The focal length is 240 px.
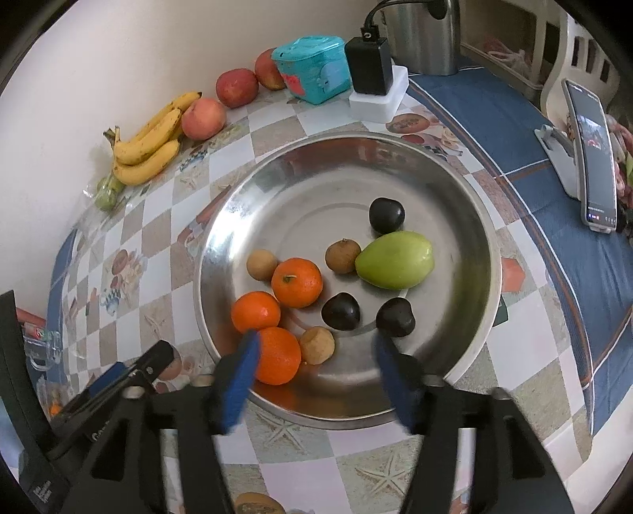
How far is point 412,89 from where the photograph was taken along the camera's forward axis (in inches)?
9.60

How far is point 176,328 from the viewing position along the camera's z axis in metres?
0.219

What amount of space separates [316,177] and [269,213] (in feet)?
0.188

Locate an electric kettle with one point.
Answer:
(429, 35)

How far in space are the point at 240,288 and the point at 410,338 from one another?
0.146 m

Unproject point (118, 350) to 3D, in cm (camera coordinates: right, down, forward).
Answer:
(-26.7, 10.6, 23.8)

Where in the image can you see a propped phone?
(594,154)

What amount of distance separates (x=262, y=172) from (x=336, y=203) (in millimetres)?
76

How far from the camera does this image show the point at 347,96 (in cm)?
26.7

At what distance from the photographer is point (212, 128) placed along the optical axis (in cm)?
29.7

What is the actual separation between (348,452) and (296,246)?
6.87 inches

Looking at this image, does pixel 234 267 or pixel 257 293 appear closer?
pixel 257 293

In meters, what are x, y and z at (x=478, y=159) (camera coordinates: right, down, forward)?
(0.166, -0.114, 0.186)

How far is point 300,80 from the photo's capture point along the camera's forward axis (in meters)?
0.240

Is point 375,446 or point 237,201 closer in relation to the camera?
point 375,446

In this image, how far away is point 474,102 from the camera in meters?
0.213

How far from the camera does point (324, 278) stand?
7.60 inches

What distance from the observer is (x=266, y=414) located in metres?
0.169

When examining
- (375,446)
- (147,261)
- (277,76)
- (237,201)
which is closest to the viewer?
(375,446)
